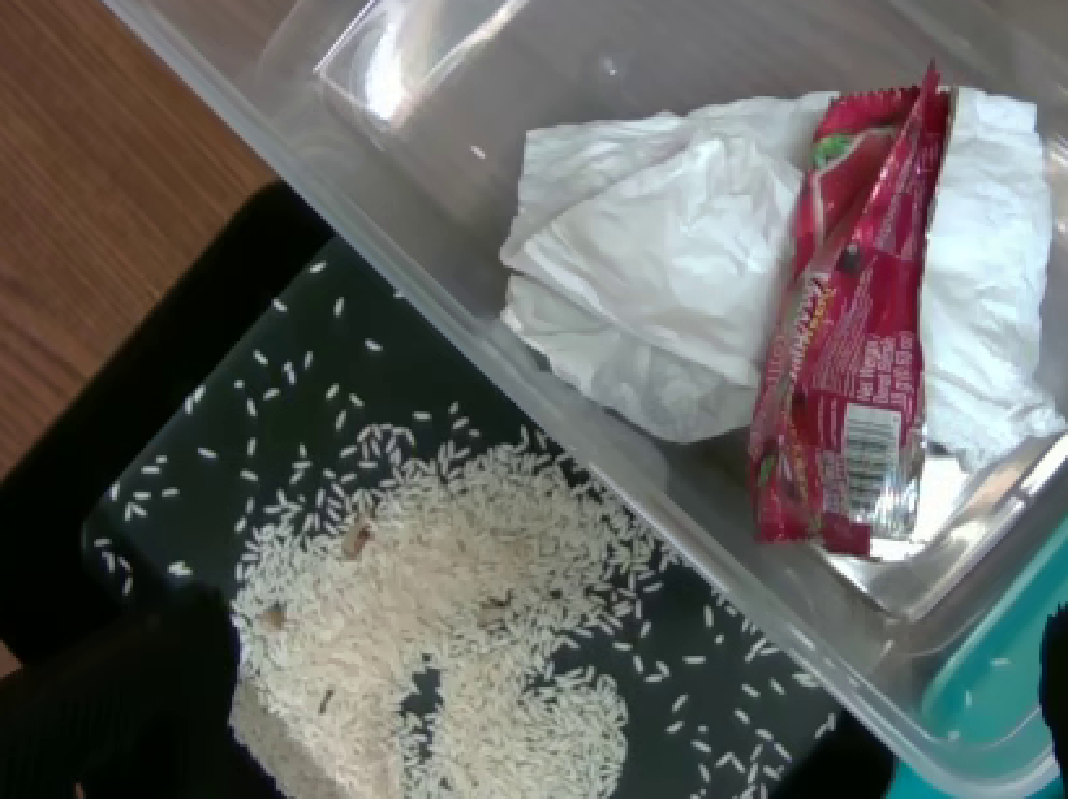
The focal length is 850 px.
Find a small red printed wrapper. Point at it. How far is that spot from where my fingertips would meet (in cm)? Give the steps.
Where the fingertips would meet: at (635, 632), depth: about 9.5 cm
Small red printed wrapper: at (840, 396), depth: about 24.0 cm
Ahead = object depth - fingertip depth = 24.0 - 9.5 = 14.5 cm
Right of the fingertips: about 5.6 cm
Down from the fingertips: about -1.6 cm
Total distance = sqrt(ahead^2 + right^2 + down^2) = sqrt(14.5^2 + 5.6^2 + (-1.6)^2) = 15.6 cm
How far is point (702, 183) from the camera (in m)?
0.24
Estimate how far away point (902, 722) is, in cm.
18.6
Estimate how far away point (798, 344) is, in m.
0.22
